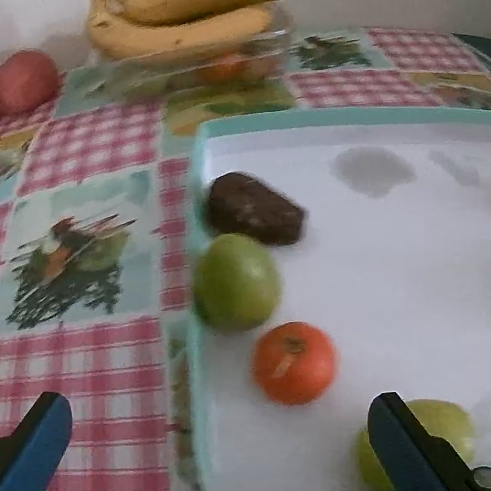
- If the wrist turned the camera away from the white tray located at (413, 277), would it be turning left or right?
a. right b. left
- b
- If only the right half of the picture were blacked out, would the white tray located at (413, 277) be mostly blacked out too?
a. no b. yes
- b
